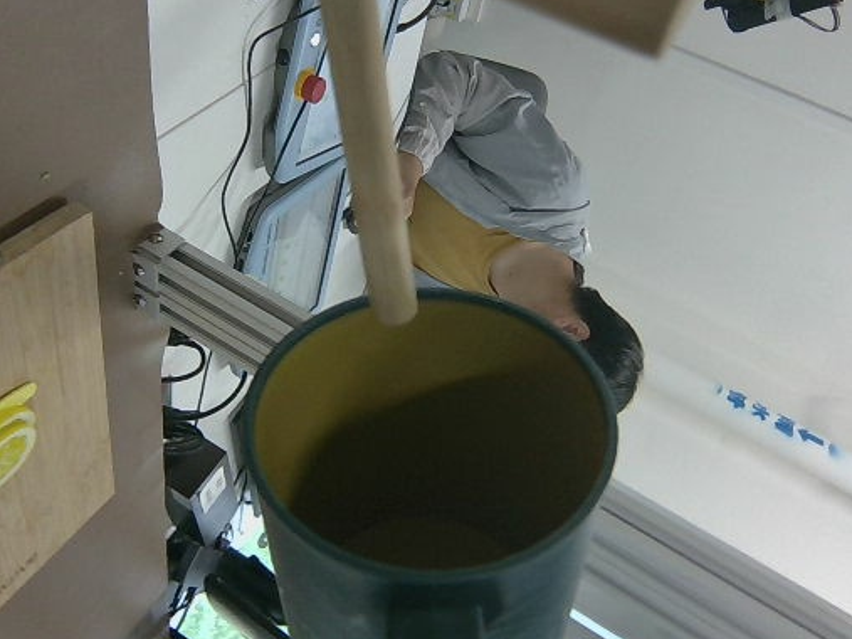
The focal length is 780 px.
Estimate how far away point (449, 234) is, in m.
1.49
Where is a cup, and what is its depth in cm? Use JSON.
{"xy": [432, 486], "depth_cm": 21.5}
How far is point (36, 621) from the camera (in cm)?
70.3
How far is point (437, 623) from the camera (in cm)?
13.0
